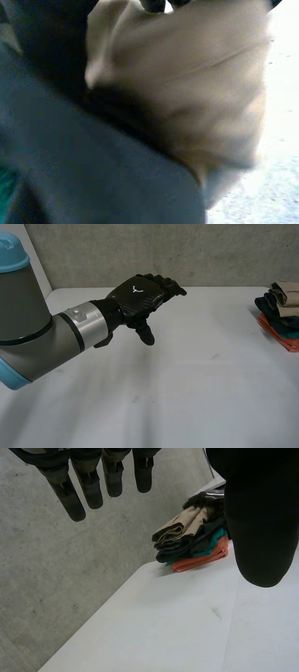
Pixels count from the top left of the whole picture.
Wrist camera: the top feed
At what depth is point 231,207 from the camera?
466 millimetres

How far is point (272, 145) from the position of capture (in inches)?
19.00

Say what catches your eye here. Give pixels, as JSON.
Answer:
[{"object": "dark garment", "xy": [70, 154]}, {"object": "beige cloth", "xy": [187, 93]}]

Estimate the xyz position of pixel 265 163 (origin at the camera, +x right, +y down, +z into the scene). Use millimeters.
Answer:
(308, 139, 475)

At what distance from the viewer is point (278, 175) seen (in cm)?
46.4

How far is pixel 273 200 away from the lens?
0.454m

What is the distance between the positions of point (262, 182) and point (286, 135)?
0.462ft

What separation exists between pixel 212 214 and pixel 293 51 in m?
0.516

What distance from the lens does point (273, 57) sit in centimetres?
53.6

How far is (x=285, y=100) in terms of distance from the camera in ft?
1.652

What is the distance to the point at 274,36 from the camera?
1.803 feet

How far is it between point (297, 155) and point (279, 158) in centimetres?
4.4

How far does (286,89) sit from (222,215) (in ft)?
1.263

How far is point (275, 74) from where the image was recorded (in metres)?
0.524

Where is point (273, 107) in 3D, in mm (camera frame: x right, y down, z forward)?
(346, -7, 504)
